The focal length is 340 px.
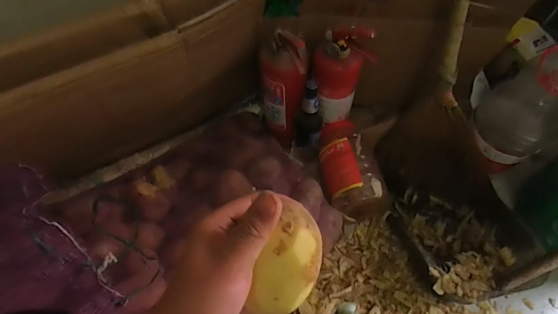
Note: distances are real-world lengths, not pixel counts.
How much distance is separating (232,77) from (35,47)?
428 mm

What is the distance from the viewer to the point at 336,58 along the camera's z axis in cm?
77.8

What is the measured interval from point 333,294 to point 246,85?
1.894ft

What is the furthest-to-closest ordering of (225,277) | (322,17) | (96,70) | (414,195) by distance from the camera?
(414,195), (322,17), (96,70), (225,277)

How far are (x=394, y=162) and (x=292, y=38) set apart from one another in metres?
0.430

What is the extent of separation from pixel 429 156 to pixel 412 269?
0.913ft

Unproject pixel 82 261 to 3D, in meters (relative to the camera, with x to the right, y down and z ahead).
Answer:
(-0.296, 0.157, 0.507)

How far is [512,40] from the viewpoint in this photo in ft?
3.343

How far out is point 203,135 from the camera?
2.952ft

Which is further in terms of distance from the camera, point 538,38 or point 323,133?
point 538,38

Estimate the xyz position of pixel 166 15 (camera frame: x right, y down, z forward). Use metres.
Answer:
(-0.217, -0.273, 0.648)

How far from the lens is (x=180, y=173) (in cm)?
87.6

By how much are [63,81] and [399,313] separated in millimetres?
759

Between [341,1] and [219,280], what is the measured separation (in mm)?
712

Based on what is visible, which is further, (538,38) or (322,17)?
(538,38)

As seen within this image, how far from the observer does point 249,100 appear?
3.253 feet

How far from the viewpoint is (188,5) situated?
67.2 cm

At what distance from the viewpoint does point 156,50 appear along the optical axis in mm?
606

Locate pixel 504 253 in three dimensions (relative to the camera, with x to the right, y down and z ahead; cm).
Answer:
(45.1, 19.4, 67.0)

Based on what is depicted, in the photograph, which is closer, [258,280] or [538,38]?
[258,280]

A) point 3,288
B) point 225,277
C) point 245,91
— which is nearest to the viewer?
point 225,277

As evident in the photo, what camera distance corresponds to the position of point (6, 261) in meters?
0.452

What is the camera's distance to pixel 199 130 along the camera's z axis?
90.6cm
